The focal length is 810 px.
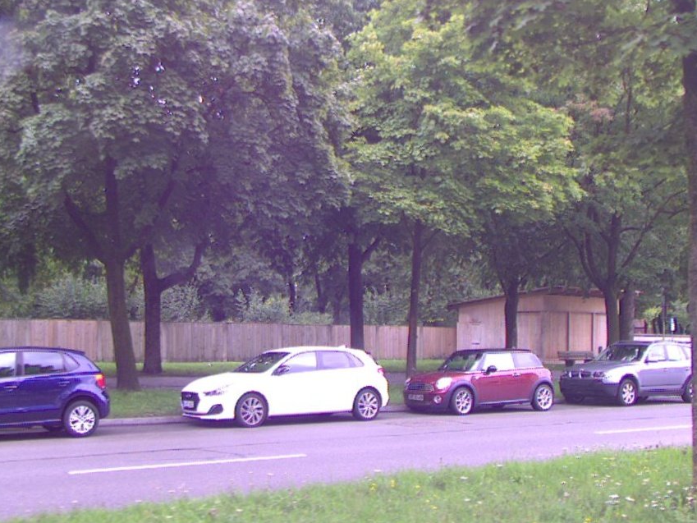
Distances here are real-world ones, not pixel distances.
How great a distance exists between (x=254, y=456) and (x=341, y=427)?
3869mm

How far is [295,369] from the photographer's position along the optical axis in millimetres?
15477

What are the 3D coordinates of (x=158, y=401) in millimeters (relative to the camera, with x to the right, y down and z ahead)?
(-3894, 2761, 16168)

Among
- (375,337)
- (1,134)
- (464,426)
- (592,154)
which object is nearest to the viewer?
(592,154)

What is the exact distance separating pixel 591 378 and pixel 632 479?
49.7 ft

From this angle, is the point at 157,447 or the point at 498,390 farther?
the point at 498,390

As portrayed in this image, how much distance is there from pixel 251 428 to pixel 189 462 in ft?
12.8

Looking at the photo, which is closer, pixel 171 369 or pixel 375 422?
pixel 375 422

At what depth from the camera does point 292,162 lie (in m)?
16.2

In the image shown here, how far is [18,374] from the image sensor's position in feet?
40.2

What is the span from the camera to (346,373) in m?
16.1

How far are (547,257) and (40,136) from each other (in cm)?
2397

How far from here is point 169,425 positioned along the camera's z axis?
13716 millimetres

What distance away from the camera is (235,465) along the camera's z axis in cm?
884

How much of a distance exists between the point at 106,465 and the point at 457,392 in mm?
10353

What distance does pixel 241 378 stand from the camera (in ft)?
48.5

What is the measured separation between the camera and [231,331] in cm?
3844

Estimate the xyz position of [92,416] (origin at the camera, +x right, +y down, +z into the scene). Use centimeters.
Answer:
(-425, 246, 1296)

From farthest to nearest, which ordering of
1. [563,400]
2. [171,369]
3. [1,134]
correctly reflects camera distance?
[171,369], [563,400], [1,134]

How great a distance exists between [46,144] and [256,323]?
26.3 meters

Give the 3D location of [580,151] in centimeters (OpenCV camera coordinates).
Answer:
(217, -98, 794)

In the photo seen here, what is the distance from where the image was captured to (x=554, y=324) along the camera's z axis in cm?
4298

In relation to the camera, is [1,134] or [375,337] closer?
[1,134]
